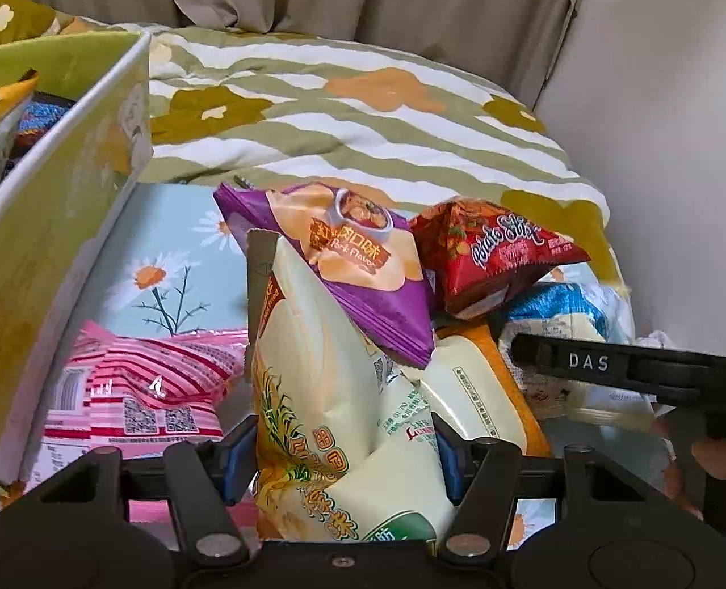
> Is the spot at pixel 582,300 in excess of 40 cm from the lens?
no
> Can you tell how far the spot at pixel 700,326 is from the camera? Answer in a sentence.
In this image, the depth of the spot at pixel 700,326 is roughly 64.2 cm.
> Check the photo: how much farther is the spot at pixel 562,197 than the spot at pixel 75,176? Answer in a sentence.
The depth of the spot at pixel 562,197 exceeds that of the spot at pixel 75,176 by 57.2 cm.
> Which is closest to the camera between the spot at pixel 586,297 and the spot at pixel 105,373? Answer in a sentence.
Of the spot at pixel 586,297 and the spot at pixel 105,373, the shallower in depth is the spot at pixel 105,373.
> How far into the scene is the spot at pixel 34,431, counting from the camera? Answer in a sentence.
The distance between the lens and the spot at pixel 34,431 is 17.1 cm.
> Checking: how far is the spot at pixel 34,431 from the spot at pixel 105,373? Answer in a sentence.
The Euclidean distance from the spot at pixel 34,431 to the spot at pixel 105,373 measures 8.7 cm.
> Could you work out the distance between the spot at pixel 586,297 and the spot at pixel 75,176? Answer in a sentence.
Measured in 3D, the distance from the spot at pixel 586,297 to the spot at pixel 75,176 is 30.7 cm.
